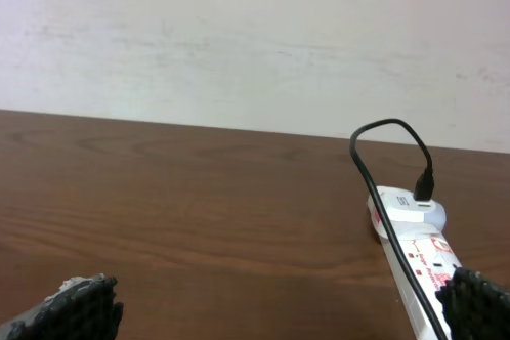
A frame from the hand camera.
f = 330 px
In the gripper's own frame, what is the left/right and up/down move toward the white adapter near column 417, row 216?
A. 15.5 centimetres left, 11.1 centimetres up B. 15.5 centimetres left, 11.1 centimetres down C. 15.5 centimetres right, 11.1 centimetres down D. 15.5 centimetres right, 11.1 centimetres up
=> C.
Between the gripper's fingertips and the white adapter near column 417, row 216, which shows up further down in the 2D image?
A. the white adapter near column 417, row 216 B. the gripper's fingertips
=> B.
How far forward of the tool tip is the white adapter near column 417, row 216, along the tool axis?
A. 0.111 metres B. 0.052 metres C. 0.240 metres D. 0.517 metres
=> C.
